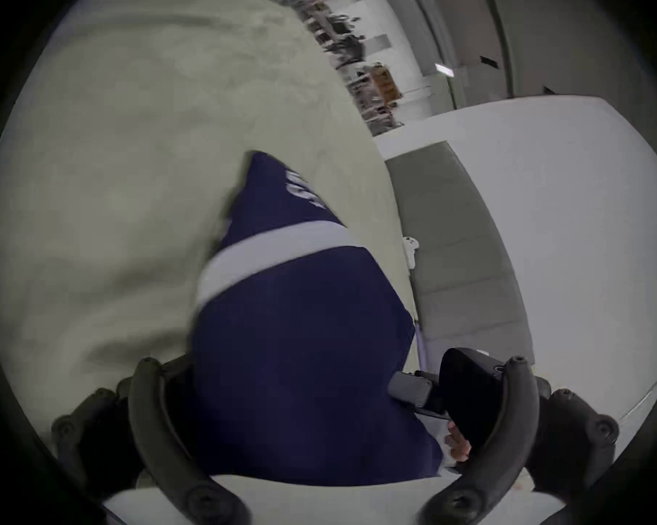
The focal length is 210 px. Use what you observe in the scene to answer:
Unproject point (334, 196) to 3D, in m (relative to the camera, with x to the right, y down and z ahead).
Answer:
(0.006, -0.077, 0.234)

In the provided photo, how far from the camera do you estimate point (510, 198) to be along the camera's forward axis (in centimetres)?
62.3

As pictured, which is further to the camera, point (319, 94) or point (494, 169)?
point (494, 169)

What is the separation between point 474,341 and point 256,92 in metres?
0.739

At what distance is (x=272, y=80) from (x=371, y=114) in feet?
15.872

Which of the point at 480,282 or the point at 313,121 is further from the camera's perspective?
the point at 480,282

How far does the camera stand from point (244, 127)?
11.5 centimetres

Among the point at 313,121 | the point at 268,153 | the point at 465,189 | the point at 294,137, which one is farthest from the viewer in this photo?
the point at 465,189

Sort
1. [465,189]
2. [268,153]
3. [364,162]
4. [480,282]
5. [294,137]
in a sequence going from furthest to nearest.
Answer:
[465,189], [480,282], [364,162], [294,137], [268,153]

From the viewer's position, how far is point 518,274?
504mm

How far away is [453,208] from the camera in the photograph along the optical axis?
70.4 cm

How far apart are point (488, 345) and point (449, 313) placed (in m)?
0.169

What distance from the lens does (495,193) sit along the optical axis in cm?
67.2

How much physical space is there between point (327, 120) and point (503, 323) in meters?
0.708

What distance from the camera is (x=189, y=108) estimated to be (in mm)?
75

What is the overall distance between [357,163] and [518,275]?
0.640 m

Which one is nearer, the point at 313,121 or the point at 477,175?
the point at 313,121

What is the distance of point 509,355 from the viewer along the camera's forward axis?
1.388 feet

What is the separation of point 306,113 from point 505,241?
78.3 centimetres

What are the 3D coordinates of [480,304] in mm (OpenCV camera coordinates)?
(480, 137, 533)

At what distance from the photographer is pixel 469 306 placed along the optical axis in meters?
0.551

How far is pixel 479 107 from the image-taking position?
939 mm

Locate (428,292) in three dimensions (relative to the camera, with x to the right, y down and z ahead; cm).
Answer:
(33.7, 10.3, 64.1)
